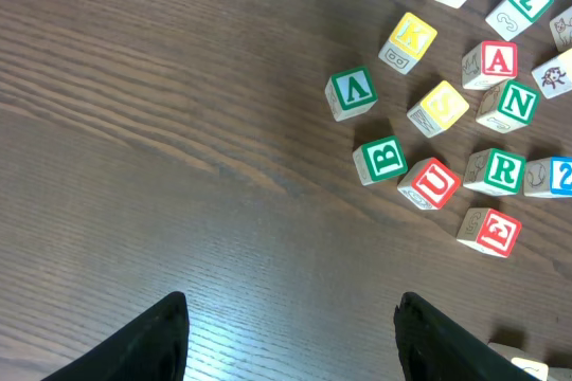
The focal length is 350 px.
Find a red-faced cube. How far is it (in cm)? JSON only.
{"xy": [429, 184], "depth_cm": 26.4}
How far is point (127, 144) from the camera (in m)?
0.285
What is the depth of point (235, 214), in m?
0.285
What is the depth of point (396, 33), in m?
0.271
